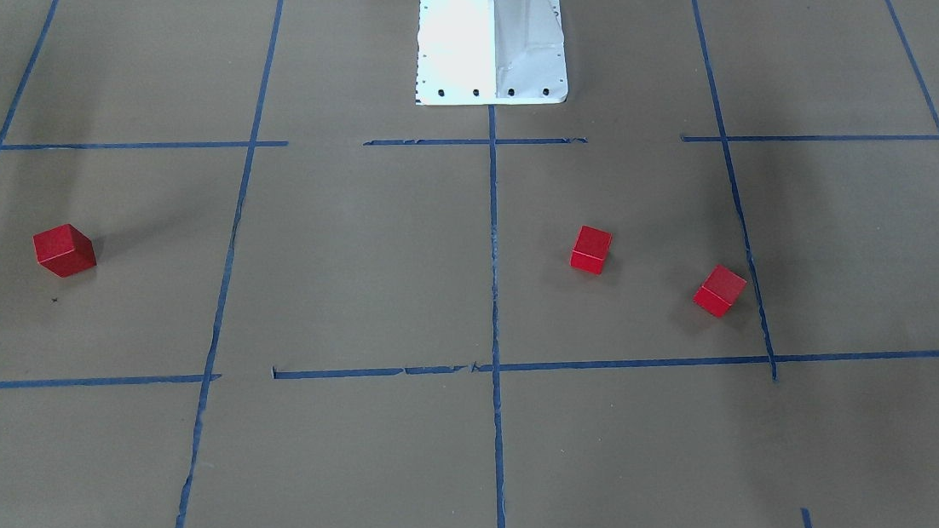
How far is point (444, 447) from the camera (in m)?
0.785
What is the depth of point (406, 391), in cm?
81.8
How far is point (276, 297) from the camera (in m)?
0.865
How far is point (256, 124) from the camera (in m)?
0.989
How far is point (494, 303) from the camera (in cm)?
87.6
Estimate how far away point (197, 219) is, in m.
0.915
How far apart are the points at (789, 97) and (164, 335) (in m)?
1.095
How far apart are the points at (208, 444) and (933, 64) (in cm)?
139.5
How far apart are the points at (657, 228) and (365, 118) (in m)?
0.527
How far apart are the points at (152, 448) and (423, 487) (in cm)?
36.1
